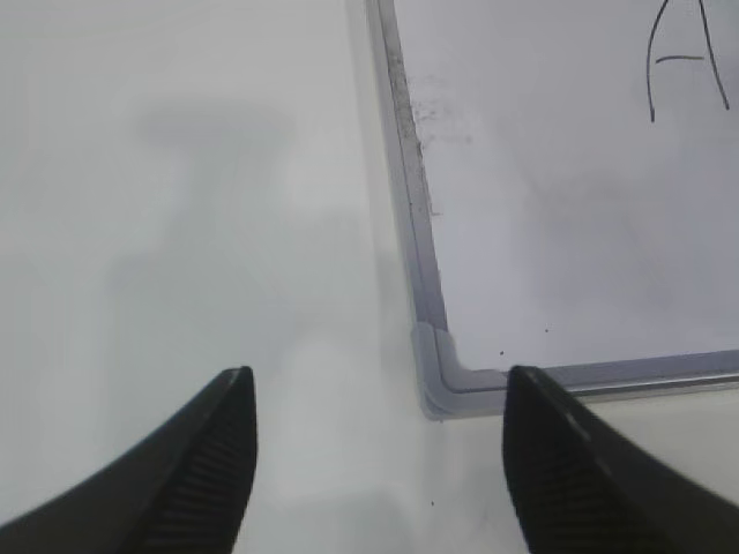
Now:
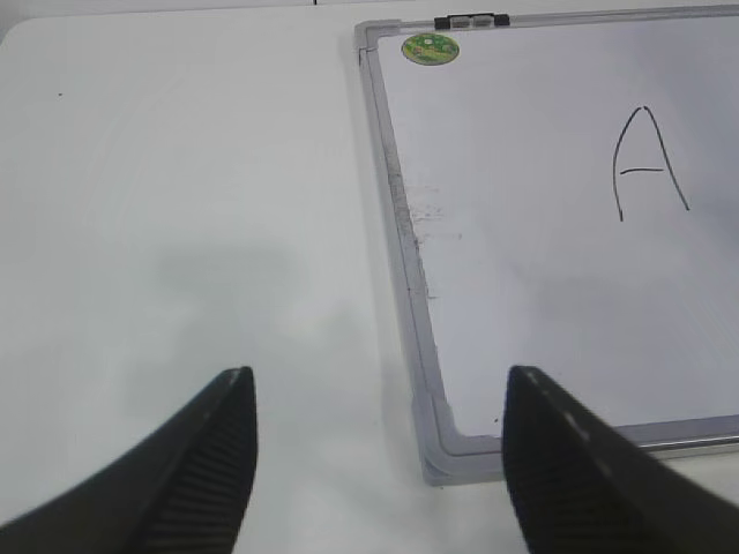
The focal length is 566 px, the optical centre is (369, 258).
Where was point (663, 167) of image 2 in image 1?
[704, 55]
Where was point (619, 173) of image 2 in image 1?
[654, 62]
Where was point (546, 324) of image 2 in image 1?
[561, 245]
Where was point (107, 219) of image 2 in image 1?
[61, 115]
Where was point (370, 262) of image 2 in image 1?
[365, 170]
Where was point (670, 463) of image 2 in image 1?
[682, 396]
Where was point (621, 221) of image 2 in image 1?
[652, 121]
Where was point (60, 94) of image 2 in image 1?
out of view
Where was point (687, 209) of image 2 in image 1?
[727, 107]
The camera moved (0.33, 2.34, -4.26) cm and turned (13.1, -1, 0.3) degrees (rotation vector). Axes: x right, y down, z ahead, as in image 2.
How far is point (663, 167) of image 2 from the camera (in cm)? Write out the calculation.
In image 1: (704, 55)
Lens distortion: small
Corrected for the turn = (704, 55) rotated by (-13.1, 1, -0.3) degrees = (699, 189)
Shift in x = 699 - 663 = 36 px
Pixels from centre = 699 - 369 = 330 px
Depth = (focal length × move right - pixels from centre × move ahead) / shift = (566 × 0.33 - 330 × (-4.26)) / 36 = (186.78 - (-1405.8)) / 36 = 1592.58 / 36 = 44.2 cm
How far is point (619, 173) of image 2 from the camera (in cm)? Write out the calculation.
In image 1: (654, 62)
Lens distortion: small
Corrected for the turn = (654, 62) rotated by (-13.1, 1, -0.3) degrees = (651, 196)
Shift in x = 651 - 619 = 32 px
Pixels from centre = 651 - 369 = 282 px
Depth = (focal length × move right - pixels from centre × move ahead) / shift = (566 × 0.33 - 282 × (-4.26)) / 32 = (186.78 - (-1201.32)) / 32 = 1388.1 / 32 = 43.4 cm
